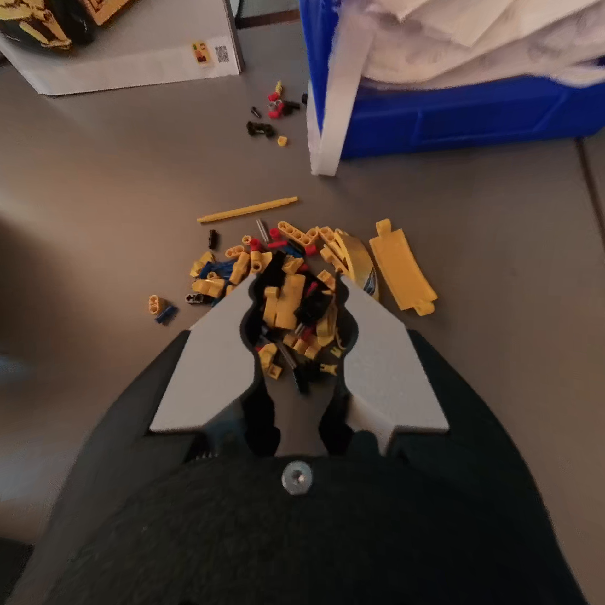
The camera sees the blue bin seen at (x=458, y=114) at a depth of 6.2 in.
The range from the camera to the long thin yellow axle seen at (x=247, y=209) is 8.3 in.
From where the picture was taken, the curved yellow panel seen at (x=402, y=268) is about 6.8 in away.
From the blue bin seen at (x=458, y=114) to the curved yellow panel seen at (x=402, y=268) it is 3.9 in.
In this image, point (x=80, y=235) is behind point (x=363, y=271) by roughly 2.7 in.
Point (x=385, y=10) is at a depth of 6.4 in.
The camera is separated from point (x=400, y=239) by 7.0 in.
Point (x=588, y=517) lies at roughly 4.9 in from the camera.
